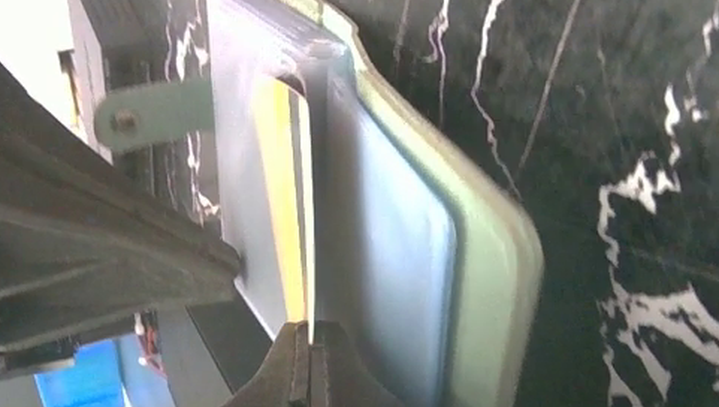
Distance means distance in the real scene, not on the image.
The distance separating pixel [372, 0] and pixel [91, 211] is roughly 95 millimetres.
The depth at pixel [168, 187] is 374 millimetres.
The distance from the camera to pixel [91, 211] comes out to 175 millimetres.
